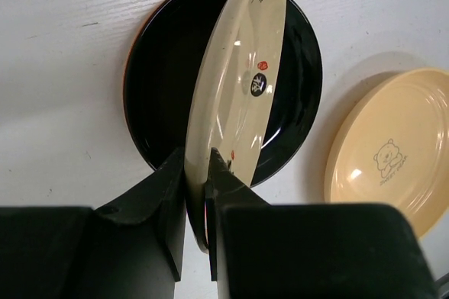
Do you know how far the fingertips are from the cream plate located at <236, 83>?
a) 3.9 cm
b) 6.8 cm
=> b)
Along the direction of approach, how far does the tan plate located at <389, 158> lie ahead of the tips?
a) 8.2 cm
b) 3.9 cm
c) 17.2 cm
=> a)
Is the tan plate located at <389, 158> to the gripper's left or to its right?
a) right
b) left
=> a)
